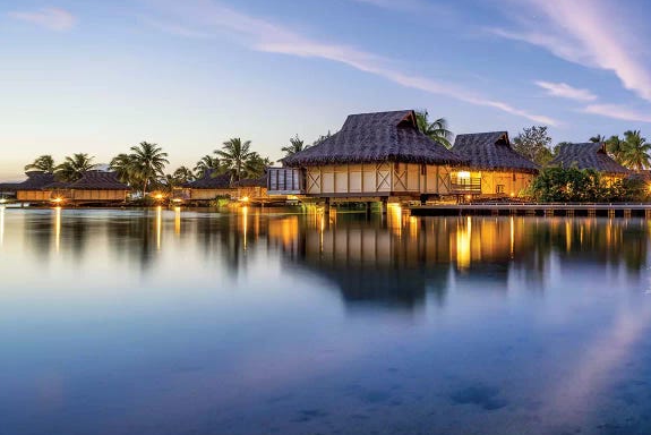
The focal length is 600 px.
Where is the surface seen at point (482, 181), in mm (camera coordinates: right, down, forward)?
(11270, -2556, 42112)

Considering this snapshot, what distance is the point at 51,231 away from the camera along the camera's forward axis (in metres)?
23.2

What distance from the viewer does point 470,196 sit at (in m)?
40.7

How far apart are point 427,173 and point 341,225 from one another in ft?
39.7

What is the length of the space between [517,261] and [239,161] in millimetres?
53606

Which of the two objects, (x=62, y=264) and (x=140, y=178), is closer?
(x=62, y=264)

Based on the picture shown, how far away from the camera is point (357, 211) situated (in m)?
41.5

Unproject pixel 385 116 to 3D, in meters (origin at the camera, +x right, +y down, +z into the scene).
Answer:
(3.49, -5.88, 34.33)

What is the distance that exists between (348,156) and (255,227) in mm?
8996

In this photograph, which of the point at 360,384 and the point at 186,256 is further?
the point at 186,256

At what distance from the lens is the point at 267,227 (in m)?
25.0

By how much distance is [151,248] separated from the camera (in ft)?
50.8

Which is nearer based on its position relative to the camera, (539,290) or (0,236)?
(539,290)

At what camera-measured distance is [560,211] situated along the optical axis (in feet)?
111

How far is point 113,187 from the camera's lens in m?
70.9

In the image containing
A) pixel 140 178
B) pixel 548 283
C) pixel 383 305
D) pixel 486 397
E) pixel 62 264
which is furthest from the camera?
pixel 140 178

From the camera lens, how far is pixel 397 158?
3113 cm

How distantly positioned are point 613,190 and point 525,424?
35.3 m

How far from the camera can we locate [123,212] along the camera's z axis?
50078 millimetres

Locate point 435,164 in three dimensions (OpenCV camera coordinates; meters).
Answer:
(6.24, -2.99, 33.50)

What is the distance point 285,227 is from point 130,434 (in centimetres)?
2142

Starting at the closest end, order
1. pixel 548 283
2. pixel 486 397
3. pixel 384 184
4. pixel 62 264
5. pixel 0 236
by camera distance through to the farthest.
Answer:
pixel 486 397
pixel 548 283
pixel 62 264
pixel 0 236
pixel 384 184

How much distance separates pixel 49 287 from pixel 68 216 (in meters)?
33.4
